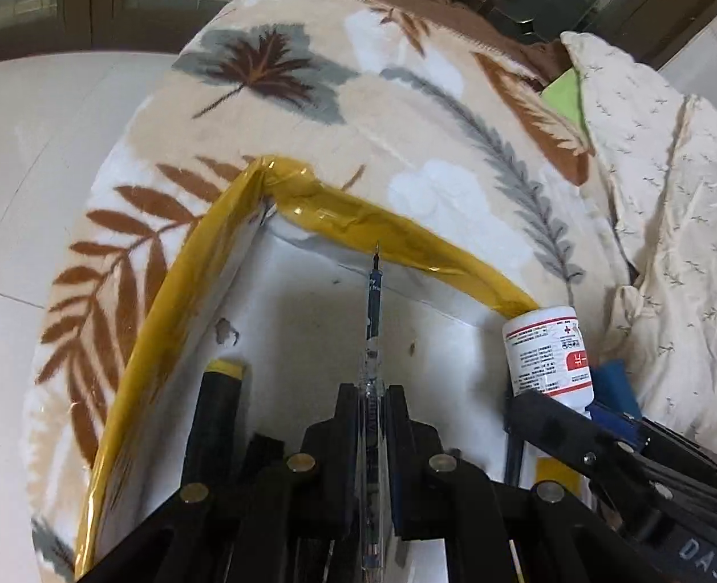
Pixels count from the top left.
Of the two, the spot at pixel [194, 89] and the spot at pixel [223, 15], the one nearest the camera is the spot at pixel [194, 89].
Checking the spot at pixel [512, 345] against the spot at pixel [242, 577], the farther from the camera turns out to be the spot at pixel [512, 345].
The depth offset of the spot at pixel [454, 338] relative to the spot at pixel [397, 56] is -0.09 metres.
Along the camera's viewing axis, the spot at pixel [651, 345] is 0.20 metres out.
